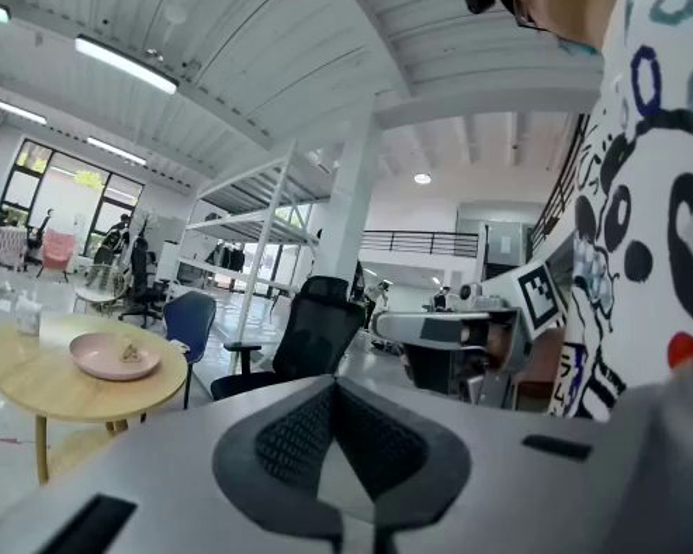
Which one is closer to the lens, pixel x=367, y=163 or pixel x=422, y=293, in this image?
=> Pixel x=367, y=163
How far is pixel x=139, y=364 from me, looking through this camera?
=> About 0.41 meters
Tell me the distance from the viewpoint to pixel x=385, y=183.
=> About 8.19 meters
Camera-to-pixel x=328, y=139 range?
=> About 2.17 meters
